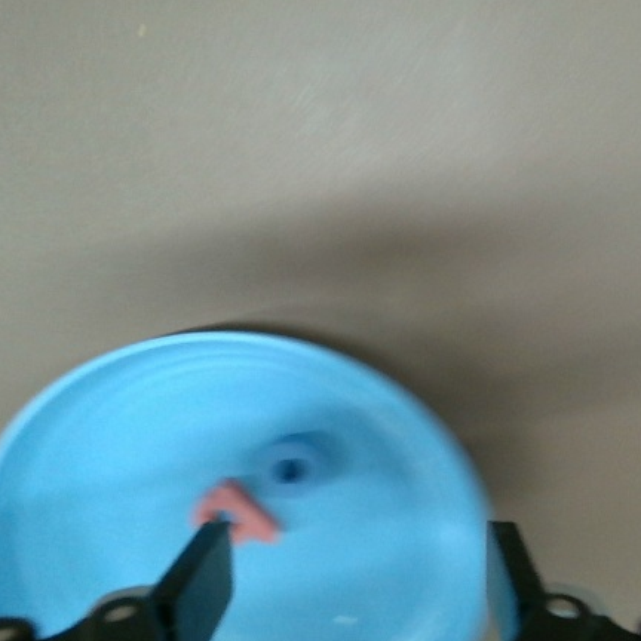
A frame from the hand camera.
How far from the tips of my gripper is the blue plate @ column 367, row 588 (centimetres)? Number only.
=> 9.3
